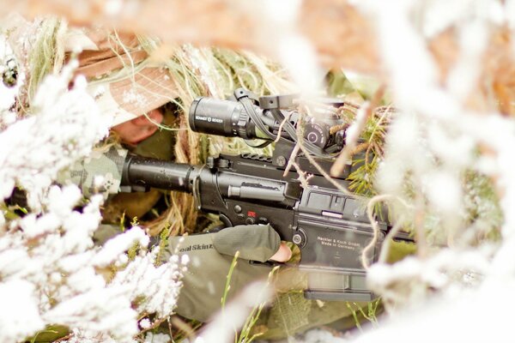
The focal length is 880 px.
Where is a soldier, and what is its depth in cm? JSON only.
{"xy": [142, 134], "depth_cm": 122.1}
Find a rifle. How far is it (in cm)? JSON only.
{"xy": [276, 189], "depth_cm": 106.1}
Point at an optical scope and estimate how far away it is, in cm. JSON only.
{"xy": [266, 121], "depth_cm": 102.8}
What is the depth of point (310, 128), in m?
0.992
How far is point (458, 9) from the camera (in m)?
0.680
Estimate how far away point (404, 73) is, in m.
0.678
